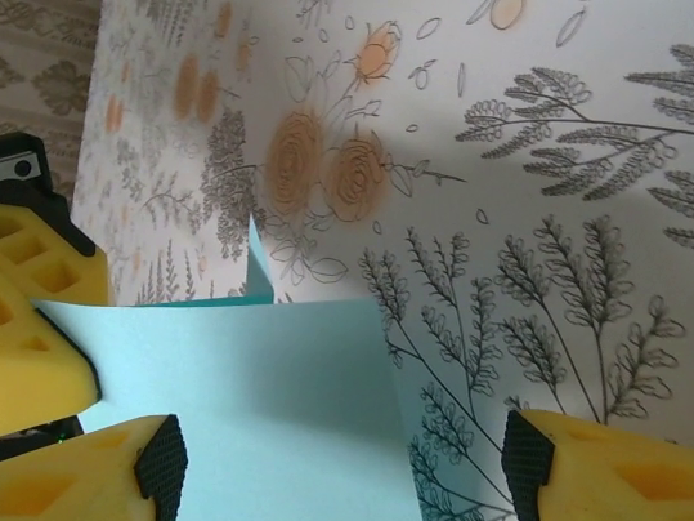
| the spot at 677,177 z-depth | 86 millimetres |
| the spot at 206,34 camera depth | 275 millimetres |
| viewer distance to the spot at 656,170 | 89 millimetres |
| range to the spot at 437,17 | 133 millimetres |
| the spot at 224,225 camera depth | 237 millimetres |
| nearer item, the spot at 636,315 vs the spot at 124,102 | the spot at 636,315 |
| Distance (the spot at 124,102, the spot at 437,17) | 372 millimetres |
